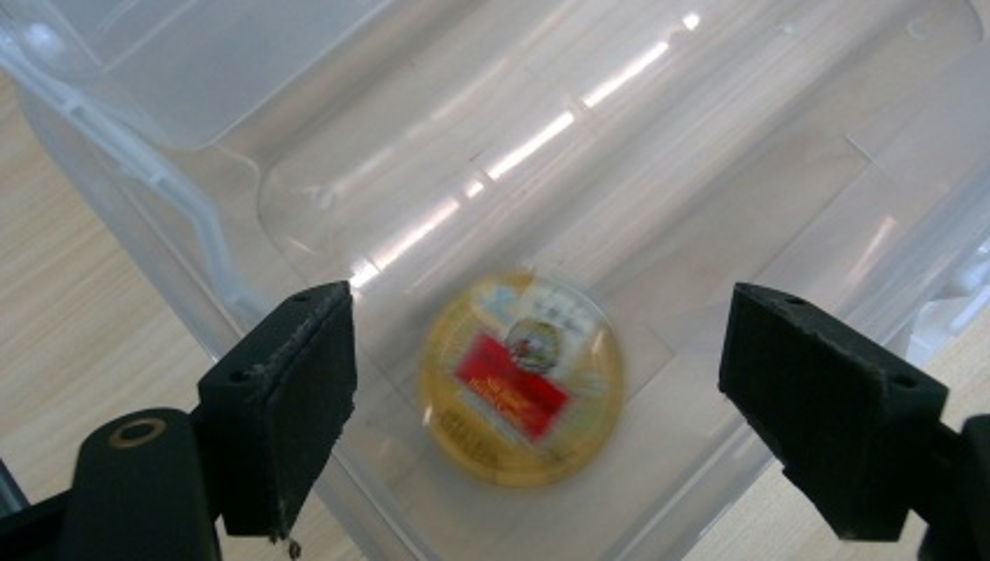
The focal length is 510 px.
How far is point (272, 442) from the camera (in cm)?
6.6
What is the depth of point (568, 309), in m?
0.183
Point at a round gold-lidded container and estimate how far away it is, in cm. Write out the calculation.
Position in the image: (521, 377)
Opposite edges: (521, 274), (521, 485)
Size in the image = 485 − 274 = 211 px
Actual size ≈ 7.4 cm
Depth = focal length × actual size / size in the image = 510 × 7.4 / 211 = 17.9 cm
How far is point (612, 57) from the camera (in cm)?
22.7
